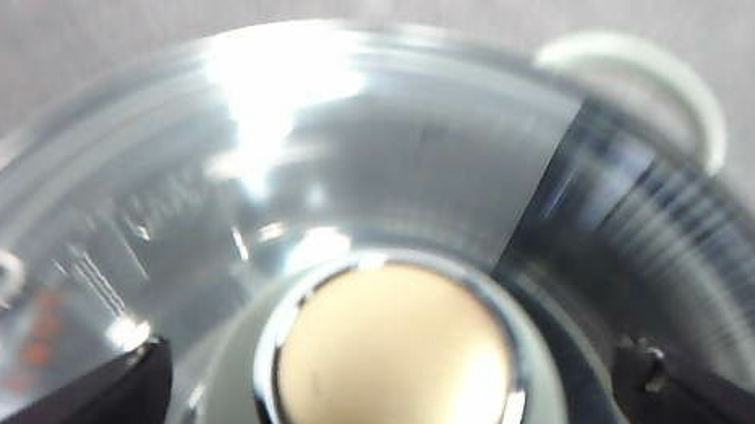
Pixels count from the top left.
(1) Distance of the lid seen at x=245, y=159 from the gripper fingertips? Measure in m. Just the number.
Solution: 0.104
